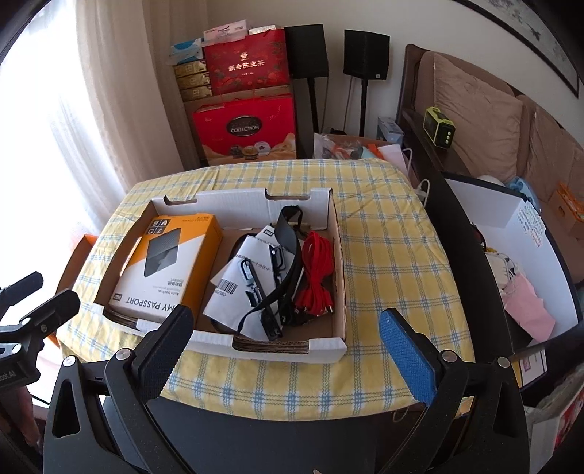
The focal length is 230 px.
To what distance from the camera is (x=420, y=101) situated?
0.724 m

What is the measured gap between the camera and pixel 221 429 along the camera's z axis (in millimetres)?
161

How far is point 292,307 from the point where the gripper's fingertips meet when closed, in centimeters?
7.6

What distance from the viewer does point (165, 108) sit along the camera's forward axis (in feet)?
1.912

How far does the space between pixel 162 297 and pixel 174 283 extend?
19mm

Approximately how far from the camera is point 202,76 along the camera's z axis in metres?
0.587

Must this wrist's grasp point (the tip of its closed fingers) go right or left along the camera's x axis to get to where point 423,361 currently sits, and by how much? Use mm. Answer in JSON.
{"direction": "right", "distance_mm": 48}

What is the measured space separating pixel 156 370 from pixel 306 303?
150 millimetres

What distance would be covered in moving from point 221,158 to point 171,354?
769mm

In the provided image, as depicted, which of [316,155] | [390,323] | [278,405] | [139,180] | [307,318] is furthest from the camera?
[316,155]

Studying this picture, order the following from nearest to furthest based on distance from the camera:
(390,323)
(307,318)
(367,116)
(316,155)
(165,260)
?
(390,323), (307,318), (165,260), (316,155), (367,116)

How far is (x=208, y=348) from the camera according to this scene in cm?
16.5

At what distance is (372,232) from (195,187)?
12.42 inches

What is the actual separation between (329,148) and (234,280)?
0.655m

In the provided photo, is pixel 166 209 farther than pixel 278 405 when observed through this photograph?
Yes

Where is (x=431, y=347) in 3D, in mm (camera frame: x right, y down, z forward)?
(57, 41, 68)

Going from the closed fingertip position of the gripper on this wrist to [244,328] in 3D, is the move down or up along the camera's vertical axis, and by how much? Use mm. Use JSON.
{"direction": "down", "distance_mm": 40}

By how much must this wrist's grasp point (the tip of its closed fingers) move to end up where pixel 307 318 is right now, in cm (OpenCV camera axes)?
(1.9, 3.4, 7.4)

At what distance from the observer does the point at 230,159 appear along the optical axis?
0.743 meters

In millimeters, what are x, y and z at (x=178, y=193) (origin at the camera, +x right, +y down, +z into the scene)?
(-205, -94, 387)

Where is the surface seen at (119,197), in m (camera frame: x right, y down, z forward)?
(-0.451, -0.123, 0.479)

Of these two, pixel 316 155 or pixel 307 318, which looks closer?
pixel 307 318

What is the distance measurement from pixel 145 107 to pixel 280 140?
17.47 inches

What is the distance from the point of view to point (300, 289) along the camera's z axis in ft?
0.684

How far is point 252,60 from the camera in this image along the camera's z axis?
54.3 cm

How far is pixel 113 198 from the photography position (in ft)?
1.544

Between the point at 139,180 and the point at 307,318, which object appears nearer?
the point at 307,318
